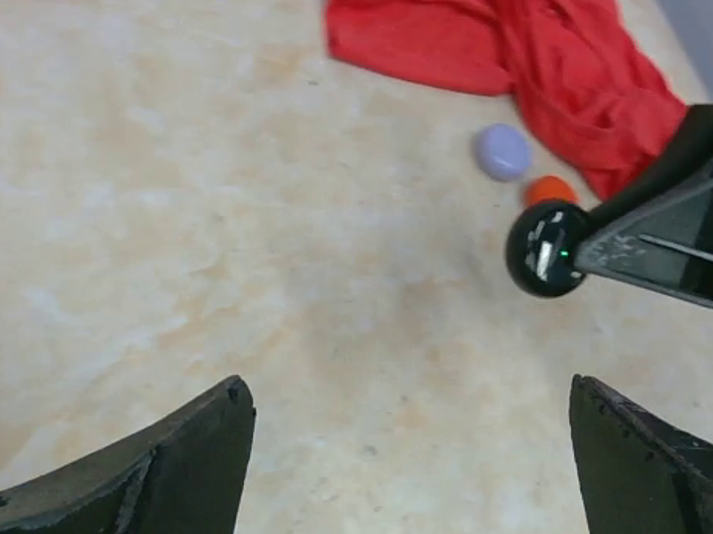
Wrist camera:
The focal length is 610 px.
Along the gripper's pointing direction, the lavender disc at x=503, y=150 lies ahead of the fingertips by 34 cm.
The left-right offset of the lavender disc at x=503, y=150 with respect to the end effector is 7 cm right.
